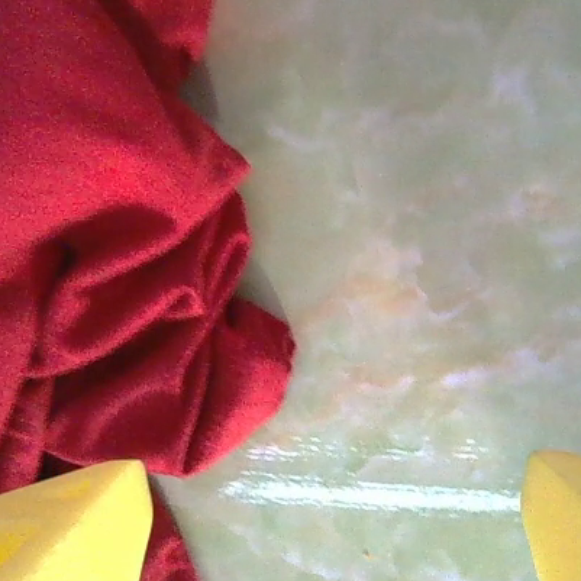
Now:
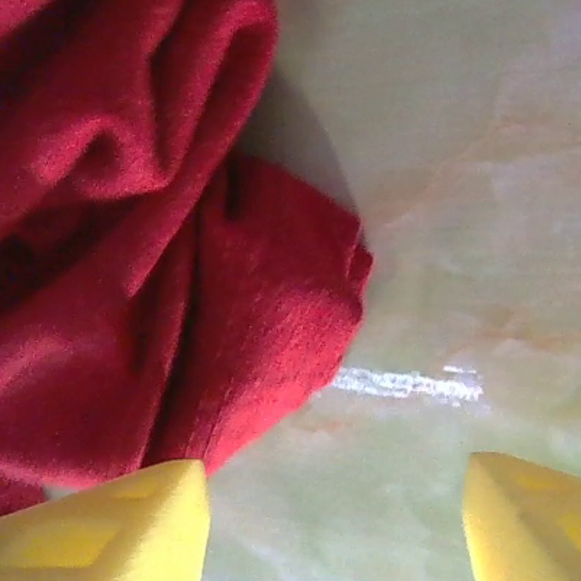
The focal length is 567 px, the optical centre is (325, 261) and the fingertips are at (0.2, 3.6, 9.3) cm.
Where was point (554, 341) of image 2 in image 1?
[383, 382]
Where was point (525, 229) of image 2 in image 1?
[365, 329]
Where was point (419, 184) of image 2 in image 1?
[317, 309]
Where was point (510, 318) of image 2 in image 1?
[362, 372]
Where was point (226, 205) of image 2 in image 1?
[228, 321]
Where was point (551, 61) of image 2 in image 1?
[368, 256]
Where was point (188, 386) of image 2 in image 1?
[209, 409]
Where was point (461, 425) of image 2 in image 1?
[345, 432]
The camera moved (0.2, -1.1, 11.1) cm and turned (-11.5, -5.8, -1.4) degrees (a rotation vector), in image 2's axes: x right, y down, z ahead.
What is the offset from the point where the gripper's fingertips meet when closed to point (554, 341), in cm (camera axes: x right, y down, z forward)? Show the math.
Match in image 1: (383, 382)
Lens distortion: small
Corrected for the turn = (383, 382) rotated by (11.5, 5.8, 1.4) degrees = (438, 269)
Disparity in x = 438 - 554 = -116 px
Pixels from centre = 438 - 325 = 113 px
Depth = (focal length · move right - pixels from centre · move ahead) / disparity = (567 · 0.2 - 113 · 11.1) / (-116) = (113.4 - 1254.3) / (-116) = -1140.9 / (-116) = 9.8 cm
Right of the camera = (x - centre x) · depth / focal length = (554 - 325) · 9.8 / 567 = 4.0 cm
Down from the camera = (y - centre y) · depth / focal length = (341 - 261) · 9.8 / 567 = 1.4 cm
Offset = (right, down, depth) - fingertips = (4.0, 1.4, 9.8) - (0.2, 3.6, 9.3) = (3.8, -2.2, 0.5) cm
If I closed now, would that point be between the fingertips? maybe
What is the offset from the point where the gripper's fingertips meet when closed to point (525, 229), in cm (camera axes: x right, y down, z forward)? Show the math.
Match in image 1: (365, 329)
Lens distortion: small
Corrected for the turn = (365, 329) rotated by (11.5, 5.8, 1.4) degrees = (423, 216)
Disparity in x = 423 - 525 = -102 px
Pixels from centre = 423 - 325 = 98 px
Depth = (focal length · move right - pixels from centre · move ahead) / disparity = (567 · 0.2 - 98 · 11.1) / (-102) = (113.4 - 1087.8) / (-102) = -974.4 / (-102) = 9.6 cm
Right of the camera = (x - centre x) · depth / focal length = (525 - 325) · 9.6 / 567 = 3.4 cm
Down from the camera = (y - centre y) · depth / focal length = (229 - 261) · 9.6 / 567 = -0.5 cm
Offset = (right, down, depth) - fingertips = (3.4, -0.5, 9.6) - (0.2, 3.6, 9.3) = (3.2, -4.1, 0.3) cm
If I closed now, would that point be between the fingertips? no
